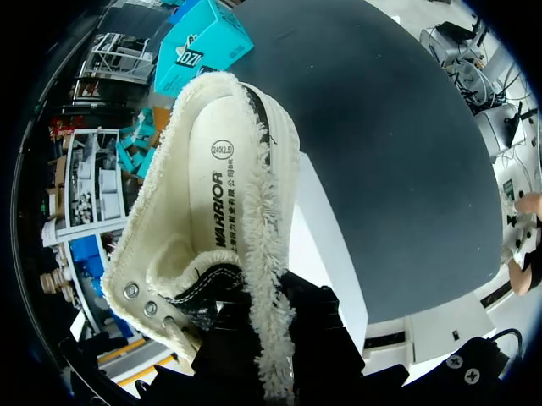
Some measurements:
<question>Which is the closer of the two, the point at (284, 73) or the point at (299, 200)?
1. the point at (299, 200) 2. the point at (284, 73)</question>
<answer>1</answer>
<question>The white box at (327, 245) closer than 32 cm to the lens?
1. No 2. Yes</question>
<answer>2</answer>
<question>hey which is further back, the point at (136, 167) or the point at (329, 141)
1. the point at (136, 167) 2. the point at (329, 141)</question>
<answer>1</answer>
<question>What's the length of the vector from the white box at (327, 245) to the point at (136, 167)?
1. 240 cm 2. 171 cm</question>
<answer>2</answer>
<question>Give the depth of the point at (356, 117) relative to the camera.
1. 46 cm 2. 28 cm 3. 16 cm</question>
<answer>2</answer>
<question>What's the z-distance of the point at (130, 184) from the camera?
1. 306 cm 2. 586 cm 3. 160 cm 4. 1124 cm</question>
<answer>3</answer>
